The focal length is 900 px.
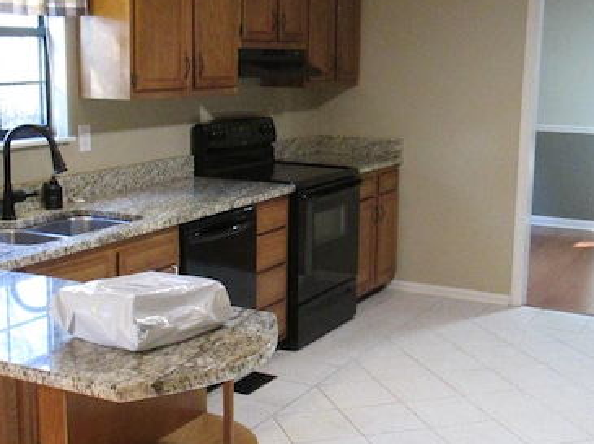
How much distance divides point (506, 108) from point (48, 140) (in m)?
2.95

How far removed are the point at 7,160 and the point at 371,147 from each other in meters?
2.90

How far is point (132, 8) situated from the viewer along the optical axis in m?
3.79

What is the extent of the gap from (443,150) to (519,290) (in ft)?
3.25

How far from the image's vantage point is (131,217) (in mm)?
3617

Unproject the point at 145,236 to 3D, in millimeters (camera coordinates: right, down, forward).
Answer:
(-594, 58, 3507)

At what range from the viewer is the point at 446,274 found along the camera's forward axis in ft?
18.9

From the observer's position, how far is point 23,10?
11.7 ft

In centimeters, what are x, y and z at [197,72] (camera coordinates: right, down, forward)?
(-47, -71, 426)

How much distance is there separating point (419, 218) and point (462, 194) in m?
0.34

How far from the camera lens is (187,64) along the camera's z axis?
13.7 feet

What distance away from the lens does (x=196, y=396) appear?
88.2 inches

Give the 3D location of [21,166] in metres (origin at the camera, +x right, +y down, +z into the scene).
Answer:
(-1.13, -0.23, 3.66)

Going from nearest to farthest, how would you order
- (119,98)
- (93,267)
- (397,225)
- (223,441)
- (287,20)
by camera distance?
(223,441)
(93,267)
(119,98)
(287,20)
(397,225)

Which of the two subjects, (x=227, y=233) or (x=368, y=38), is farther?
(x=368, y=38)

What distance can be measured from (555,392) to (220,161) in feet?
6.85

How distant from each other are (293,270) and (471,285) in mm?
1572

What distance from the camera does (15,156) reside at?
11.9ft

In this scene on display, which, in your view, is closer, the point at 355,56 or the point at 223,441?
the point at 223,441

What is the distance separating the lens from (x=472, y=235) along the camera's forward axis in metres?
5.64

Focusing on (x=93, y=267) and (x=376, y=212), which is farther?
(x=376, y=212)

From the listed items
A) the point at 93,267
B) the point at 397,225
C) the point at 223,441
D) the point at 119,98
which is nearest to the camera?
the point at 223,441

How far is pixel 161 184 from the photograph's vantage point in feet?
14.7
